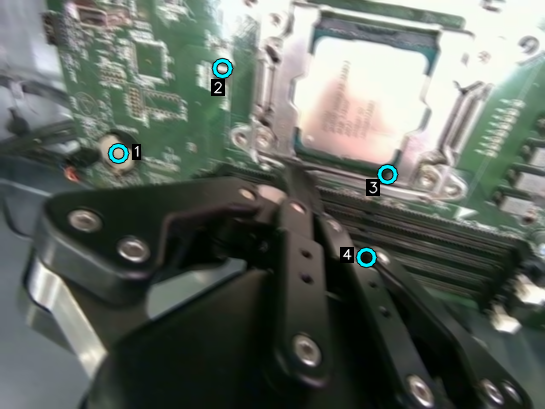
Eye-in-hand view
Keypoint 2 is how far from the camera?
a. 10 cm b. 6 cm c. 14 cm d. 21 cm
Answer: c
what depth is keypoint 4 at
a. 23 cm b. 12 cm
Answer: b
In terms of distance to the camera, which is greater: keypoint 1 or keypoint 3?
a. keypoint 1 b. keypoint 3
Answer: a
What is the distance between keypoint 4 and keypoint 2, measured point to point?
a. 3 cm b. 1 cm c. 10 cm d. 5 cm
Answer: c
